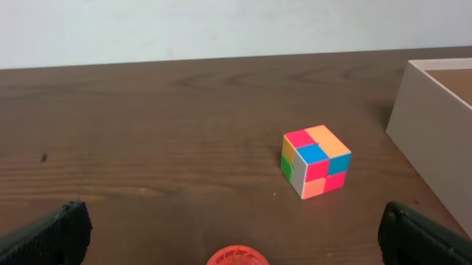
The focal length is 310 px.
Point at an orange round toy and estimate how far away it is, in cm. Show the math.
Position in the image: (236, 263)
Opposite edges: (207, 262), (268, 262)
Size in pixels = 268 - 207 = 61 px
Real size ≈ 4.6 cm
Depth = focal length × real size / size in pixels = 310 × 4.6 / 61 = 23.4 cm
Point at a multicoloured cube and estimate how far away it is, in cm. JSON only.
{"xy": [316, 156], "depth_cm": 29.1}
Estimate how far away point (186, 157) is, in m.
0.371
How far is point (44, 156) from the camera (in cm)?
37.6
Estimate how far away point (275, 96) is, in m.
0.486
